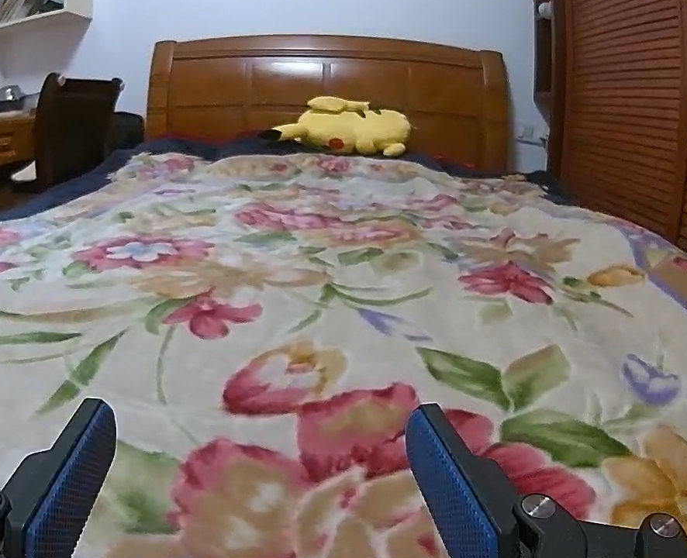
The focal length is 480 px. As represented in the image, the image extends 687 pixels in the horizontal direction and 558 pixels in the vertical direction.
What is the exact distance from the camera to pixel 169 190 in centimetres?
116.7

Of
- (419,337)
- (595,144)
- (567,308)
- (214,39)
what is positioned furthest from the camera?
(214,39)

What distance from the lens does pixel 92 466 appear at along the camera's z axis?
9.1 cm

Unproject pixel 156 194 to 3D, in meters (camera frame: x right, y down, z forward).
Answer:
(-0.461, -0.214, 1.113)

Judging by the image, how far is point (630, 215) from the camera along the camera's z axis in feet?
3.602

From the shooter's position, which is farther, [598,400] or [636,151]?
[636,151]

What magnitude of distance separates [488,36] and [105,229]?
1.759 metres

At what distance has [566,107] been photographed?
1.473 metres

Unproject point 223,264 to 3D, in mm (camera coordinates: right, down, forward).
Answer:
(-163, -20, 640)

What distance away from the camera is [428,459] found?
0.355 ft

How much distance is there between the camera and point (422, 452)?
0.113 meters

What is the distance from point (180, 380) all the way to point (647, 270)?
64.0cm

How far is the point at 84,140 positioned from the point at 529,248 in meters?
1.329

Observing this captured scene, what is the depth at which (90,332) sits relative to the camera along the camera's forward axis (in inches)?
16.44

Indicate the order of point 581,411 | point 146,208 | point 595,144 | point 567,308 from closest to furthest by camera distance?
point 581,411, point 567,308, point 146,208, point 595,144

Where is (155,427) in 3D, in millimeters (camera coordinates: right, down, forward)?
(-127, 104, 301)

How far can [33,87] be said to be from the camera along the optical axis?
1.829m

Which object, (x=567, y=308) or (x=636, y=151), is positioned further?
(x=636, y=151)

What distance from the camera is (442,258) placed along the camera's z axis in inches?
28.31

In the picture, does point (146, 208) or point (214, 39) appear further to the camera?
point (214, 39)

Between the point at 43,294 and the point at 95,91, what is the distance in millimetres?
1117

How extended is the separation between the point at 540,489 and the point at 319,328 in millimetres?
272

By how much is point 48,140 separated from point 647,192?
1612 millimetres
